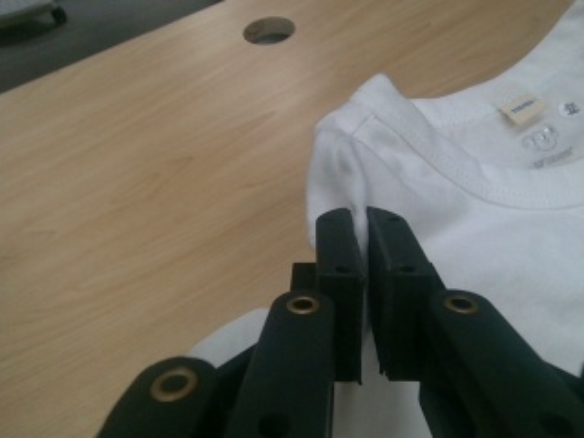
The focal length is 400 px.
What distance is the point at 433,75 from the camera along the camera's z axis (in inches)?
12.15

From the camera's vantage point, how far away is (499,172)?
0.156 meters

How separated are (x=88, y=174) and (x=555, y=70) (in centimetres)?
28.9

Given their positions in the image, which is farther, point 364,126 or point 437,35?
point 437,35

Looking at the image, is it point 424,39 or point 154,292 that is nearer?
point 154,292

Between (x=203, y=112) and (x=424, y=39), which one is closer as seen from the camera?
(x=203, y=112)

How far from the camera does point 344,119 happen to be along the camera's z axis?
5.51 inches

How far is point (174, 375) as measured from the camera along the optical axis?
6.0cm

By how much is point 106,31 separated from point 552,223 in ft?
5.950

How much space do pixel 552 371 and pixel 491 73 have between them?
0.310 metres

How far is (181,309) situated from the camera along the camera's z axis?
21.8 centimetres

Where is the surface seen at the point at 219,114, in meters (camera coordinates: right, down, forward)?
(-0.055, -0.081, 0.311)

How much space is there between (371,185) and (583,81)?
0.370ft

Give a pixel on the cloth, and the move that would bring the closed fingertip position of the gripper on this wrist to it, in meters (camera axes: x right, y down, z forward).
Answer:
(513,210), offset (0.070, -0.011, 0.036)

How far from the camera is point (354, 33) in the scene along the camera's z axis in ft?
1.170

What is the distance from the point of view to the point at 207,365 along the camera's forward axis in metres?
0.061

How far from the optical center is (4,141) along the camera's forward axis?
0.322 meters

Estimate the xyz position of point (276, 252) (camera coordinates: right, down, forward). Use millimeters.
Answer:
(-9, 20, 231)
